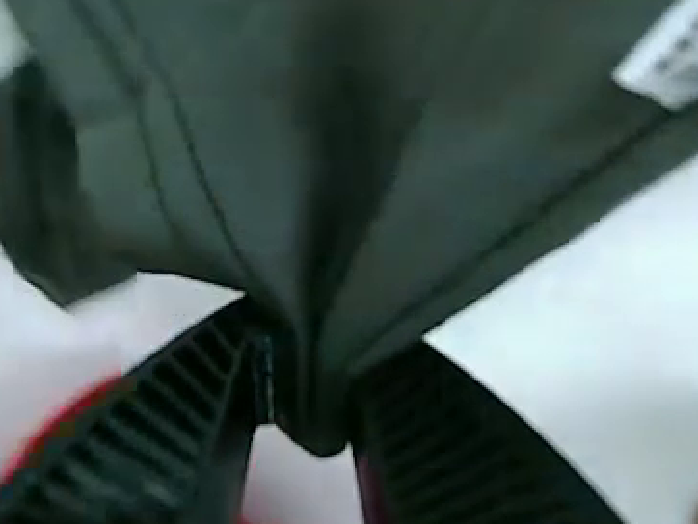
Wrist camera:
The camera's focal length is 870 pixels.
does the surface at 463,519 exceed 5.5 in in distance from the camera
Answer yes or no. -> no
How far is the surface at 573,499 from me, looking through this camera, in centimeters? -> 9.1
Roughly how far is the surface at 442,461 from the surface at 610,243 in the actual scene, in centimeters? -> 14.5
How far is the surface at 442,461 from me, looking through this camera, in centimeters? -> 9.9
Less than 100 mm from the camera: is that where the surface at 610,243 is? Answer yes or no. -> no
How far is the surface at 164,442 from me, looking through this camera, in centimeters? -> 10.1
